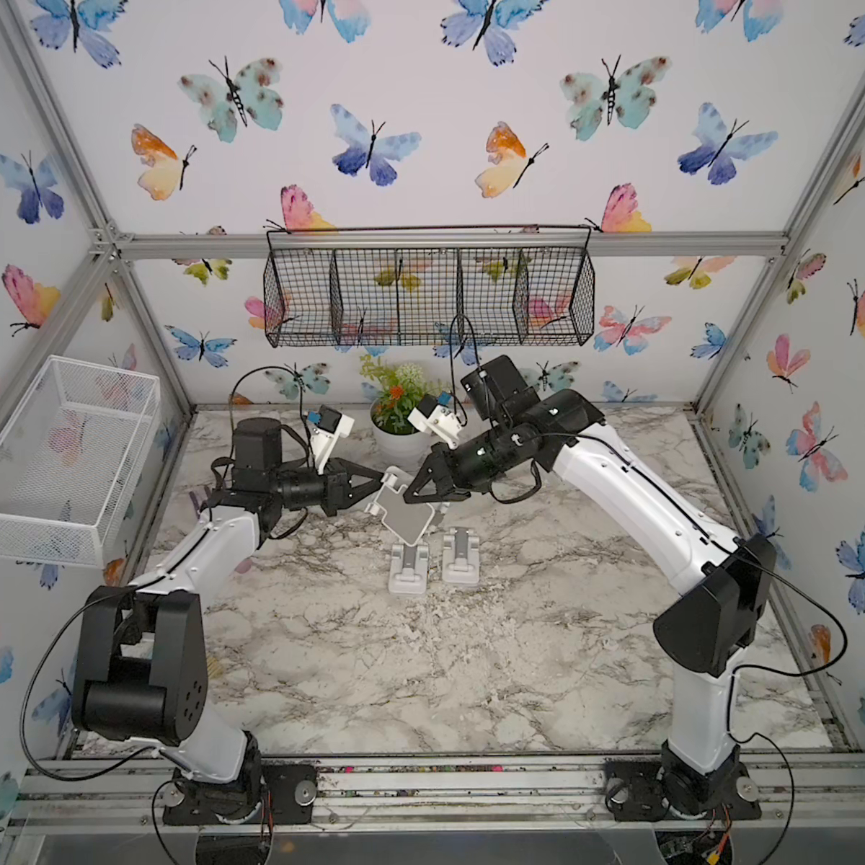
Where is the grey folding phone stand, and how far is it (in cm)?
(461, 549), 98.0 cm
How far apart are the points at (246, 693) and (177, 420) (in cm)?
66.8
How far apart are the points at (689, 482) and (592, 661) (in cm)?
44.9
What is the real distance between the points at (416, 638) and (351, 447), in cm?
43.8
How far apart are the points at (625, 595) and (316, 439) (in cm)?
60.1
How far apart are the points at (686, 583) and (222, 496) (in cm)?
52.2
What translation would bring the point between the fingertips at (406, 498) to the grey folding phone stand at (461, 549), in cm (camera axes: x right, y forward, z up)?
9.5, 22.8, -10.9
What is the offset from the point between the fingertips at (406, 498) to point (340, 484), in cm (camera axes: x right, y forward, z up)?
-9.0, -0.3, 2.0
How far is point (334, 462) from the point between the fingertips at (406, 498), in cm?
12.0
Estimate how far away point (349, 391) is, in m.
1.246
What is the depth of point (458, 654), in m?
0.885
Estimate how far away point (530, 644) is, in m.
0.896
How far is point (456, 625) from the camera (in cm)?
91.7
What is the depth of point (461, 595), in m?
0.951
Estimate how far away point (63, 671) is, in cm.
85.9
